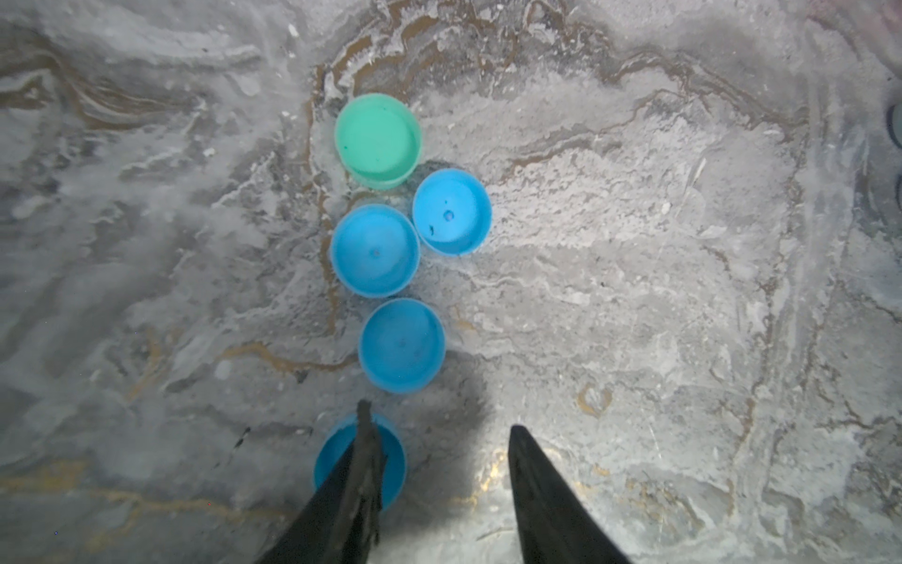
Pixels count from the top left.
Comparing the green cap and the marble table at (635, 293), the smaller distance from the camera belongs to the green cap.
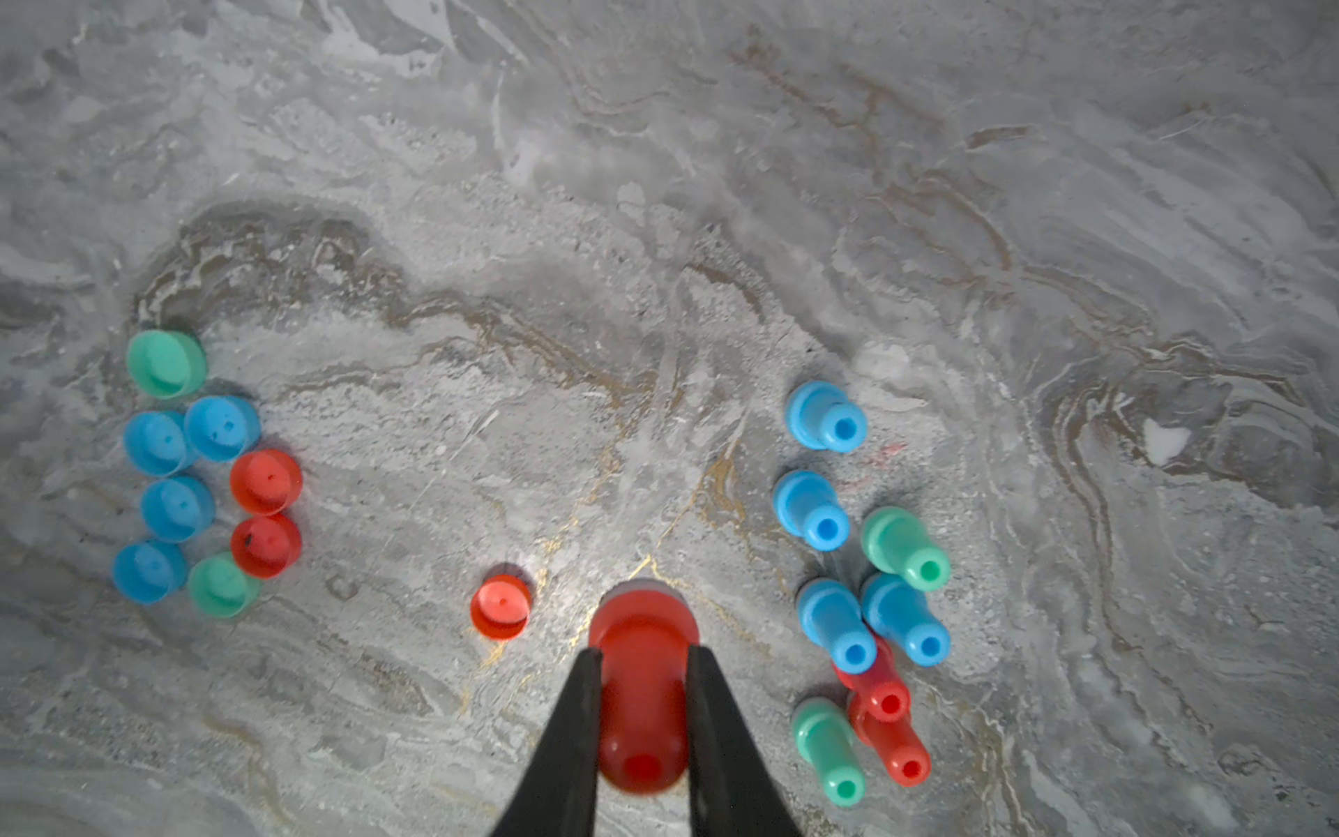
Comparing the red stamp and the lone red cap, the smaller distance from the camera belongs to the red stamp.
